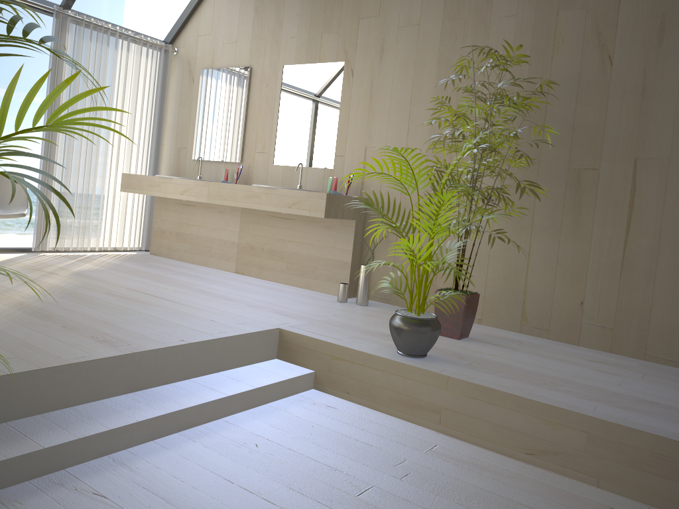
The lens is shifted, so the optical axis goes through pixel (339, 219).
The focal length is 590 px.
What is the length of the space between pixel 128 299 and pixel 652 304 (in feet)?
10.1

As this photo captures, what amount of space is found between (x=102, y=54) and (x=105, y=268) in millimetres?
2031

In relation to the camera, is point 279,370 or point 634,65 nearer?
point 279,370

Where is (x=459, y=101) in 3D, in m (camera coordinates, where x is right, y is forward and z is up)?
(0.84, 4.12, 0.82)

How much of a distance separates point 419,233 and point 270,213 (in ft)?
8.04

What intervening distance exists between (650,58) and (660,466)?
2.34 meters

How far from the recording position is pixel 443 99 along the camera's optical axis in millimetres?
4189

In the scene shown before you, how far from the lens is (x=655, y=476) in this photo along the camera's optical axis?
2150mm

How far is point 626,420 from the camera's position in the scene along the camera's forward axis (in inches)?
89.7

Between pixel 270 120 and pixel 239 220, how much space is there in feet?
3.01

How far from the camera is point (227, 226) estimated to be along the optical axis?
5221 mm

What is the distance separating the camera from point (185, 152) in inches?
228

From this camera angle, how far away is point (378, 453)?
236 centimetres

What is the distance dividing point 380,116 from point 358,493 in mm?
3023

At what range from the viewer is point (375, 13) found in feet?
14.9

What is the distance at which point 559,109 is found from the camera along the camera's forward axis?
372cm

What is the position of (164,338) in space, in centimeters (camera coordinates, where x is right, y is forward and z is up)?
(-82, 276, -56)

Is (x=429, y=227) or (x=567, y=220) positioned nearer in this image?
(x=429, y=227)

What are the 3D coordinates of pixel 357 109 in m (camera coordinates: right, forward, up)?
(0.14, 4.62, 0.87)

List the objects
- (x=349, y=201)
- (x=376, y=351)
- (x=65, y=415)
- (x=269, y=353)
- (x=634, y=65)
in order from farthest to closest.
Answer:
(x=349, y=201)
(x=634, y=65)
(x=269, y=353)
(x=376, y=351)
(x=65, y=415)

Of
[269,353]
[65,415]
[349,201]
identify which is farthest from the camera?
[349,201]

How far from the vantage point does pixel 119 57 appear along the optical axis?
17.8ft

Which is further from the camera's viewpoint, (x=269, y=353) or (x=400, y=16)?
(x=400, y=16)
